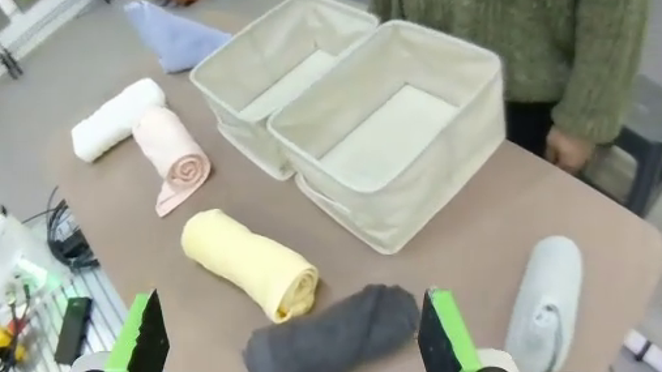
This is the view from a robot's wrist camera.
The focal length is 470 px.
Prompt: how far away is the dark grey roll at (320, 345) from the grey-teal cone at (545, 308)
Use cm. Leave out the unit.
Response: 25.9

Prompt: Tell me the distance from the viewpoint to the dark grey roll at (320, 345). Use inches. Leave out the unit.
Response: 20.1

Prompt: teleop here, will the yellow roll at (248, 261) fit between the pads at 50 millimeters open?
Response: no

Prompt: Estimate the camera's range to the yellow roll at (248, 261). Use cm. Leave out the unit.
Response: 60.2

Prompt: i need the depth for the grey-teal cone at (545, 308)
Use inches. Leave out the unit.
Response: 13.1

